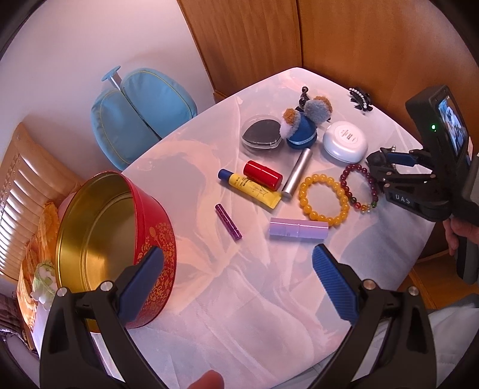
> With a gradient filter shading the upper part of the frame, which of the small black hair clip at (359, 96) or the small red canister at (262, 174) receives heavier shading?
The small black hair clip
> To shift a zoomed-in viewing window from the small red canister at (262, 174) over to the small black hair clip at (359, 96), would the window move left or right?
Right
> Tallying items from right to left across the image, does the small red canister at (262, 174) get tallied before the small black hair clip at (359, 96)?
No
